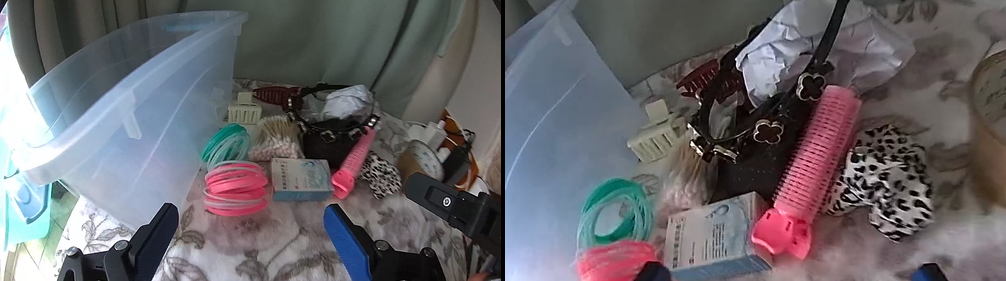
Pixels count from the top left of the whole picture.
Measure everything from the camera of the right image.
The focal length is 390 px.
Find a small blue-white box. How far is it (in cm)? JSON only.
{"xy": [717, 238], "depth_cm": 22.6}
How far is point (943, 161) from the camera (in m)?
0.217
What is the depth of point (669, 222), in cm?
25.2
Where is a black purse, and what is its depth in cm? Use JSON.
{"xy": [762, 153], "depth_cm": 23.8}
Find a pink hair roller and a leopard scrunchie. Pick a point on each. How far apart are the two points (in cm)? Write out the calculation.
Pink hair roller: pixel (812, 159), depth ≈ 21.6 cm
Leopard scrunchie: pixel (885, 187), depth ≈ 20.1 cm
Gap in the image plane ≈ 4.1 cm
Depth gap = 21.6 - 20.1 = 1.5 cm
Distance = √(gap in the image plane² + depth gap²) = √(4.1² + 1.5²) = 4.4 cm
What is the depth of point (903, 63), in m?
0.252
